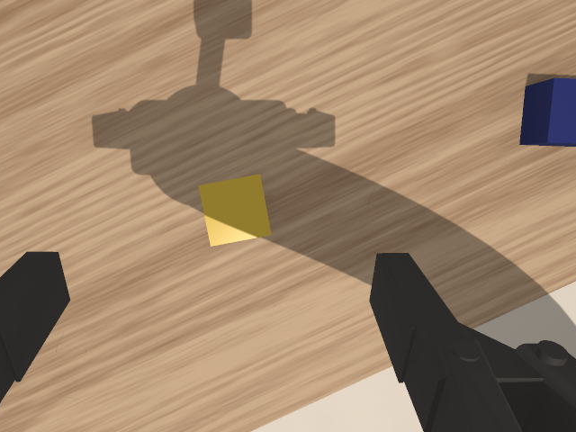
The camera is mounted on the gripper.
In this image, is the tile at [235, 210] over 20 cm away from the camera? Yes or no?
yes
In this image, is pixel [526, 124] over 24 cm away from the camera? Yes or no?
yes
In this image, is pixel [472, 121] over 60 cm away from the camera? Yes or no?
no
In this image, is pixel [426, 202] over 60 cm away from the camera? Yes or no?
no
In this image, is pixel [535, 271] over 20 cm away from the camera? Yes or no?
yes
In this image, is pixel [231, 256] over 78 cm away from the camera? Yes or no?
no
